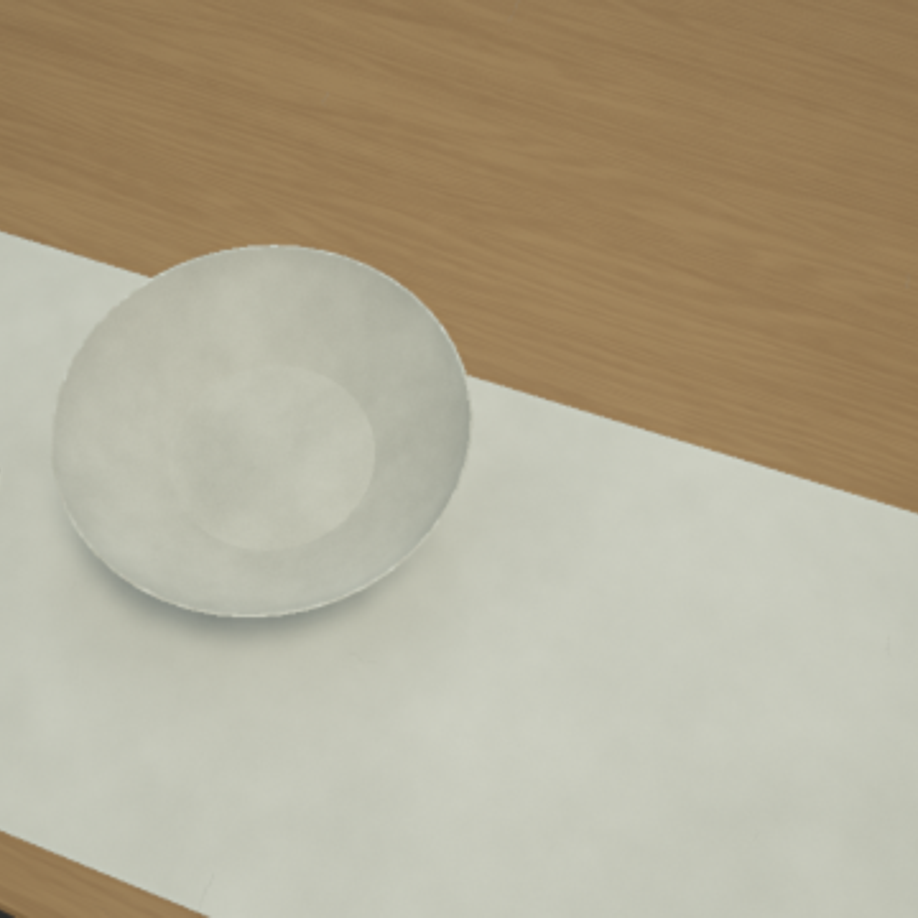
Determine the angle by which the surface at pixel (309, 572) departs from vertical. 52 degrees
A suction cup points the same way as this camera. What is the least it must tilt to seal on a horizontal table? 26 degrees
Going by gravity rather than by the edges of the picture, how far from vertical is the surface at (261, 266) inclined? 36 degrees
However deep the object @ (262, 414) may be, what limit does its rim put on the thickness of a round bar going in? 159 mm
